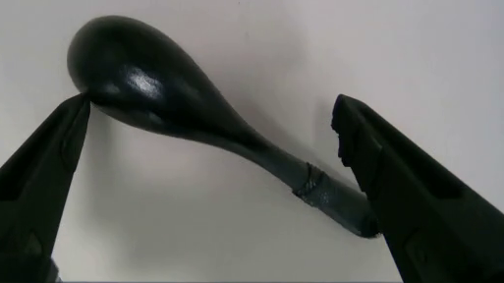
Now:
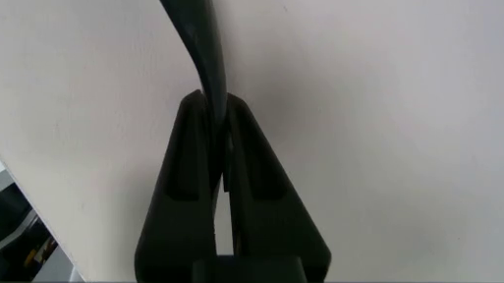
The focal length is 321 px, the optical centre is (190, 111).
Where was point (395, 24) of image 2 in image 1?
[339, 53]
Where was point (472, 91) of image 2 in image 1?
[402, 112]
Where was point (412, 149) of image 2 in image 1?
hidden
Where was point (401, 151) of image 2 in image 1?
hidden
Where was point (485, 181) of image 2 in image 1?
hidden
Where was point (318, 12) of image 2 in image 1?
[274, 40]
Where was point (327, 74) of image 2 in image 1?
[281, 93]
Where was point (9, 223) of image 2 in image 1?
out of view
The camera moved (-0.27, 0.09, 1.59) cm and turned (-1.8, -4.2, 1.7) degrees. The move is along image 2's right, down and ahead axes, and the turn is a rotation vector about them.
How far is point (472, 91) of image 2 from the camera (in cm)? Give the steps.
Match in image 1: (402, 112)
Lens distortion: small
With the camera's turn undone = (402, 112) rotated by (1.8, 4.2, -1.7) degrees = (438, 95)
Disparity in x = 438 − 472 = -34 px
Pixels from centre = 438 − 190 = 248 px
Depth = (focal length × move right − pixels from centre × move ahead) / disparity = (321 × (-0.27) − 248 × 1.59) / (-34) = (-86.67 − 394.32) / (-34) = -480.99 / (-34) = 14.1 cm
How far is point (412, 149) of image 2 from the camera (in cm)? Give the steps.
Match in image 1: hidden, so can't triangulate
Depth ≈ 13.3 cm
